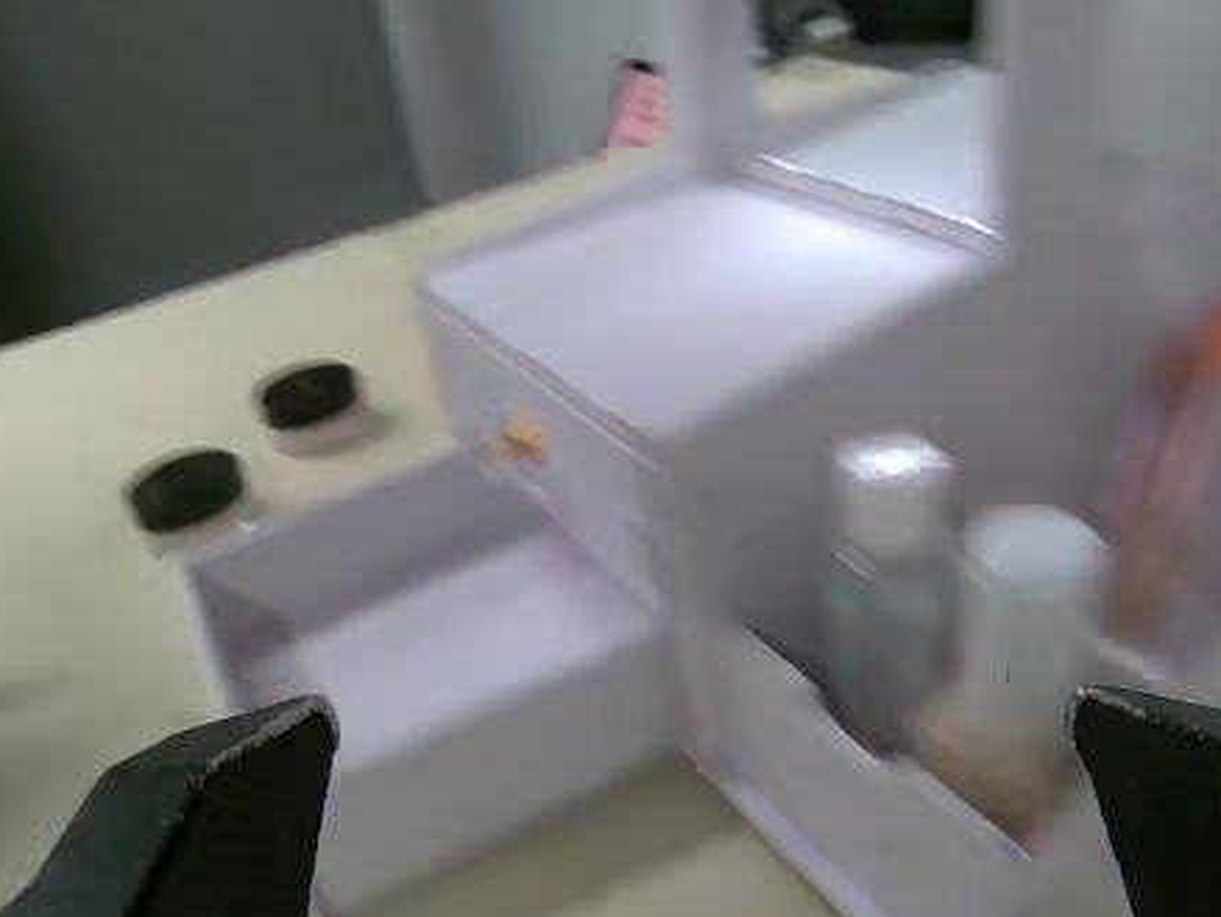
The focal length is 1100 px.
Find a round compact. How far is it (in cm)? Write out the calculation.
Location: (313, 408)
Endpoints: (270, 428), (360, 392)
Span in pixels = sqrt((360 - 270)^2 + (428 - 392)^2) = 97 px
Real span: about 4.8 cm
Distance = focal length * real span / span in pixels = 1100 * 4.8 / 97 = 54.4 cm
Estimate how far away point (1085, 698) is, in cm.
9.0
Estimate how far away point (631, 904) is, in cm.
30.4
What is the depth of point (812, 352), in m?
0.27
